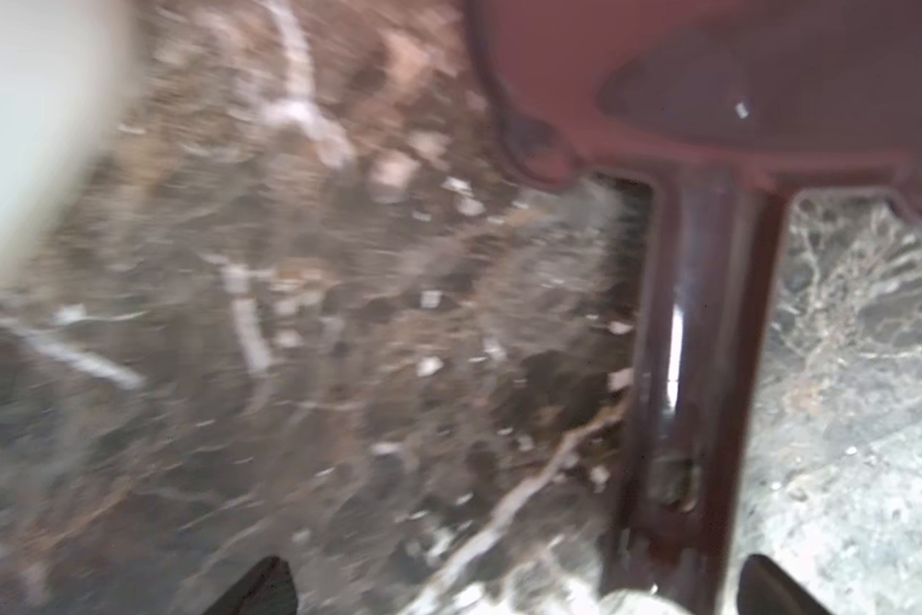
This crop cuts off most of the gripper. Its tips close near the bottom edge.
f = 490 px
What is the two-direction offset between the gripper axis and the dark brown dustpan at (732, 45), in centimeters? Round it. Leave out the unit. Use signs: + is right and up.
[6, 9]
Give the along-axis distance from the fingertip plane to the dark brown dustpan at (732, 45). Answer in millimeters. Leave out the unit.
88
